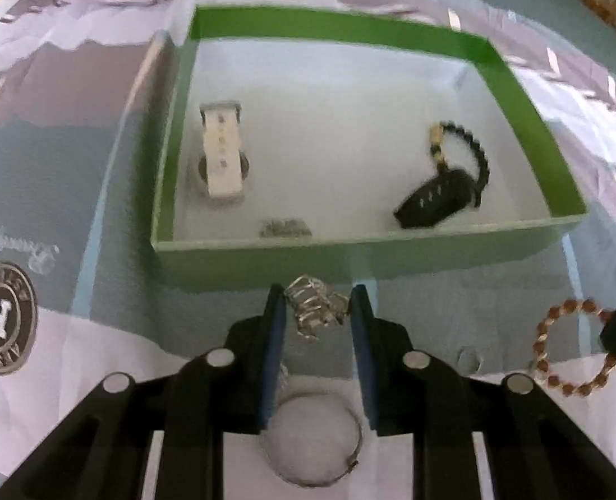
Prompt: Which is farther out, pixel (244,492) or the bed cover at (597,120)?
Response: The bed cover at (597,120) is more distant.

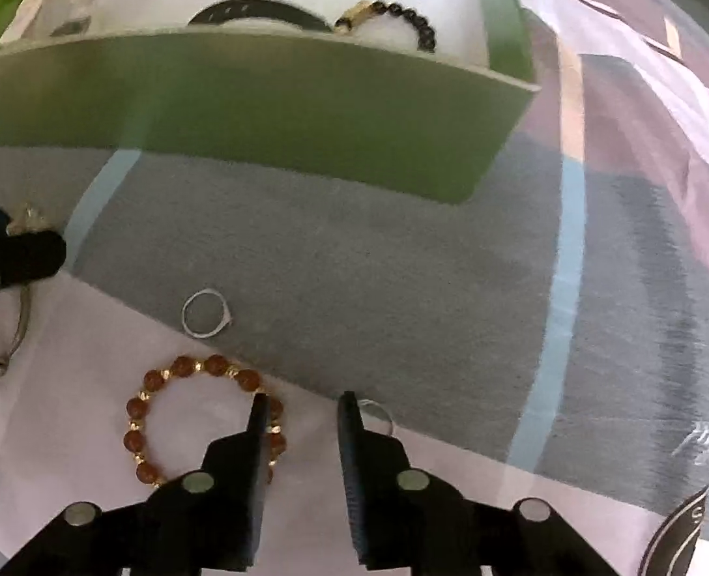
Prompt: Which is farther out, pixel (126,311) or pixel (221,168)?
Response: Pixel (221,168) is more distant.

